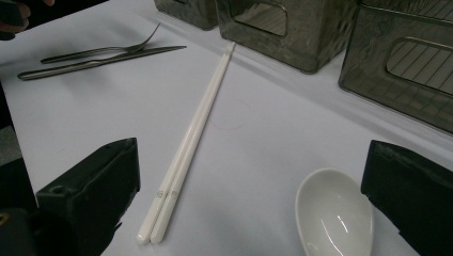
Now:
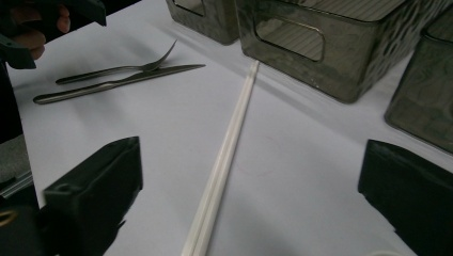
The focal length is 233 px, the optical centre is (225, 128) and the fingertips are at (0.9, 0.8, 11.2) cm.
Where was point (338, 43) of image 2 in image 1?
[297, 17]
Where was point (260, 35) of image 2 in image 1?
[235, 17]
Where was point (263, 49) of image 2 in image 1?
[238, 31]
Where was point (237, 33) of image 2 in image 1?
[217, 20]
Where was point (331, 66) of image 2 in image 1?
[294, 40]
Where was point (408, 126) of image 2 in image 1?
[357, 88]
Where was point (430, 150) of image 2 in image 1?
[373, 107]
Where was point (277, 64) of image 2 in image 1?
[250, 44]
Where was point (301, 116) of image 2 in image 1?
[270, 85]
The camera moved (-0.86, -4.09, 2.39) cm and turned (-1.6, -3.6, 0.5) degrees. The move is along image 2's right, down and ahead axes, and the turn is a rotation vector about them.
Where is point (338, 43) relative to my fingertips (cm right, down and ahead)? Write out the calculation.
Match in image 1: (297, 17)
Lens distortion: small
Corrected for the turn = (297, 17) rotated by (1.6, 3.6, -0.5) degrees = (313, 6)
Parallax in y = 6 - 43 = -37 px
Pixels from centre = 6 - 128 = -122 px
Depth = (focal length * move down - pixels from centre * move ahead) / parallax = (233 * (-4.09) - (-122) * 2.39) / (-37) = (-952.97 - (-291.58)) / (-37) = -661.39 / (-37) = 17.9 cm
Right of the camera ~ 8.7 cm
Down from the camera ~ -6.7 cm
Offset = (right, down, depth) - fingertips = (8.7, -6.7, 17.9) - (0.9, 0.8, 11.2) = (7.8, -7.5, 6.7) cm
Between the fingers? no
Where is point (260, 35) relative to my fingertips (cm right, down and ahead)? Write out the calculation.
Match in image 1: (235, 17)
Lens distortion: small
Corrected for the turn = (235, 17) rotated by (1.6, 3.6, -0.5) degrees = (249, 8)
Parallax in y = 8 - 35 = -27 px
Pixels from centre = 8 - 128 = -120 px
Depth = (focal length * move down - pixels from centre * move ahead) / parallax = (233 * (-4.09) - (-120) * 2.39) / (-27) = (-952.97 - (-286.8)) / (-27) = -666.17 / (-27) = 24.7 cm
Right of the camera = (x - centre x) * depth / focal length = (260 - 225) * 24.7 / 233 = 3.7 cm
Down from the camera = (y - centre y) * depth / focal length = (35 - 128) * 24.7 / 233 = -9.9 cm
Offset = (right, down, depth) - fingertips = (3.7, -9.9, 24.7) - (0.9, 0.8, 11.2) = (2.8, -10.7, 13.5) cm
Between the fingers? no
